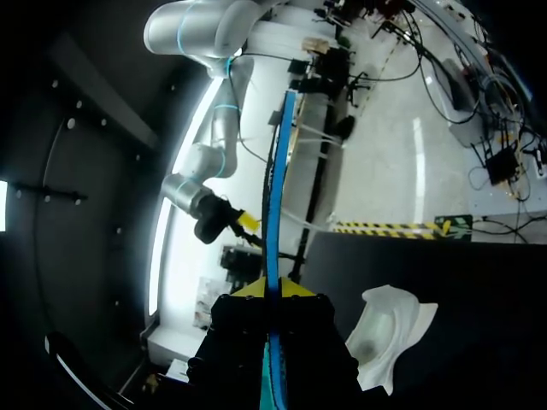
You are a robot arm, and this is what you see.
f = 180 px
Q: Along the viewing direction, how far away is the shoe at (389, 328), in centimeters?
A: roughly 16.5 cm
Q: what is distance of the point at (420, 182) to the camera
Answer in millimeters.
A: roughly 961 mm
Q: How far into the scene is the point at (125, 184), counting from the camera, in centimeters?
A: roughly 223.5 cm
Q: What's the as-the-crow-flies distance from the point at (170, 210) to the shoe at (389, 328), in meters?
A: roughly 3.438 m
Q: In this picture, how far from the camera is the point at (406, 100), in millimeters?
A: roughly 1121 mm
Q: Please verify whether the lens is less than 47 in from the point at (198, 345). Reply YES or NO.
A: NO
